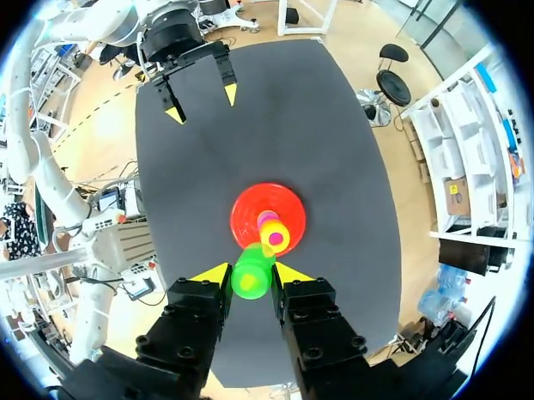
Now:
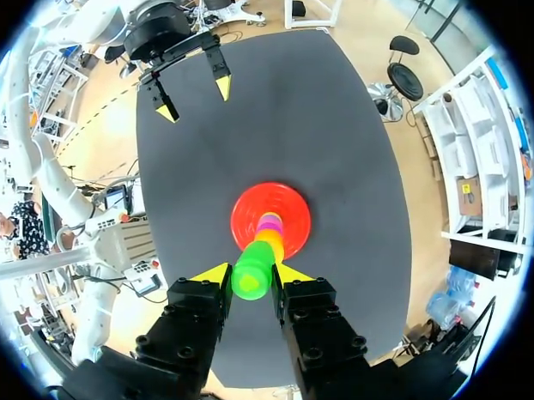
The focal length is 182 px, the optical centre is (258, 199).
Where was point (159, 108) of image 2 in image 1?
[168, 110]
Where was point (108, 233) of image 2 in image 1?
[105, 234]
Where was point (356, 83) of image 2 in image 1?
[347, 90]
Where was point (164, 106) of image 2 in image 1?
[173, 108]
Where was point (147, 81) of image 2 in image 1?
[158, 83]
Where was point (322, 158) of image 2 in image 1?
[315, 161]
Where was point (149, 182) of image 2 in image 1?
[150, 183]
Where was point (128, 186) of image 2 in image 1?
[121, 189]
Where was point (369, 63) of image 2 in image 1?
[359, 71]
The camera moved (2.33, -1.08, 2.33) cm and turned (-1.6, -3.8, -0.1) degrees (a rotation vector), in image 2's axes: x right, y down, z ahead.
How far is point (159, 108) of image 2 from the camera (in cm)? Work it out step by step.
Match in image 1: (168, 110)
Lens distortion: too large to triangulate
Depth by eye: about 22.6 cm
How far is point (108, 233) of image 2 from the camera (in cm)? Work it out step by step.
Match in image 1: (105, 234)
Lens distortion: too large to triangulate
Depth by eye: about 44.0 cm
